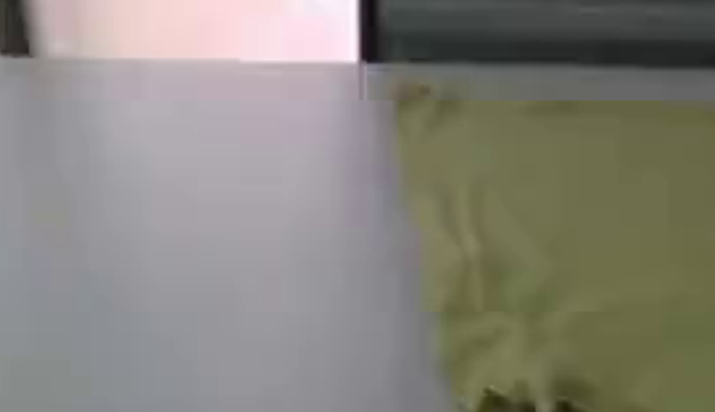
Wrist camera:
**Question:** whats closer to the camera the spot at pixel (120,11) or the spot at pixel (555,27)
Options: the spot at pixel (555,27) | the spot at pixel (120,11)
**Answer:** the spot at pixel (555,27)

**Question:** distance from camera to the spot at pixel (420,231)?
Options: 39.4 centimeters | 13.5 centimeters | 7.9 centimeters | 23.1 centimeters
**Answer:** 39.4 centimeters

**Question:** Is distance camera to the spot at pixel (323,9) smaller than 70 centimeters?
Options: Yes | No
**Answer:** No

